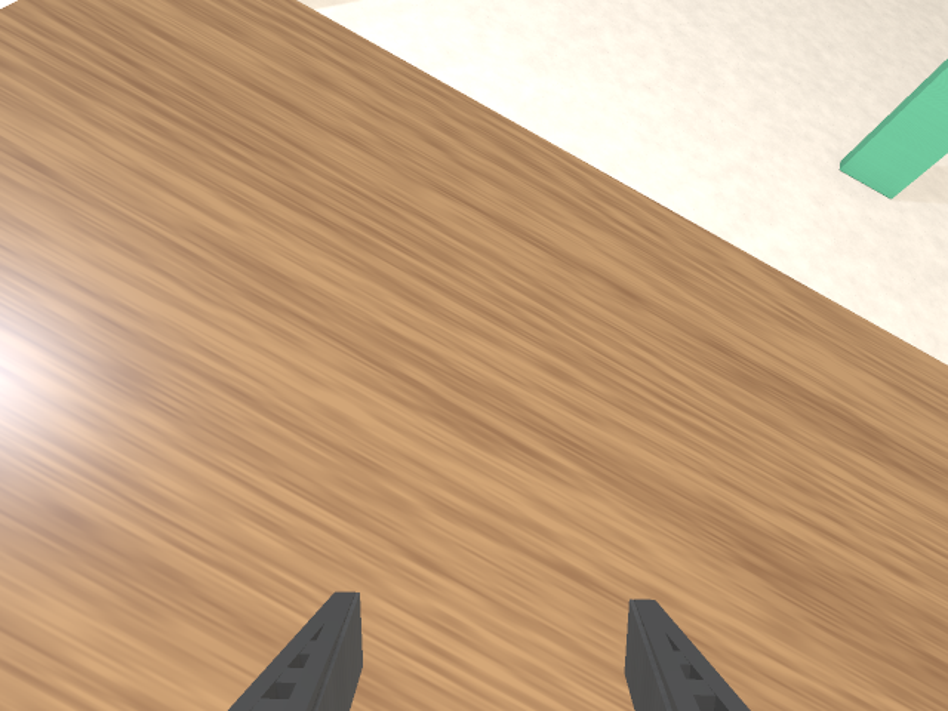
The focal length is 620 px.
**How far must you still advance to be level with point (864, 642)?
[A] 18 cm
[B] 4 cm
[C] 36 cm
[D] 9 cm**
D

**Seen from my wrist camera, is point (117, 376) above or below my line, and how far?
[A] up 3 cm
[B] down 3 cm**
A

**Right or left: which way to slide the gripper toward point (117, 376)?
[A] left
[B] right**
A

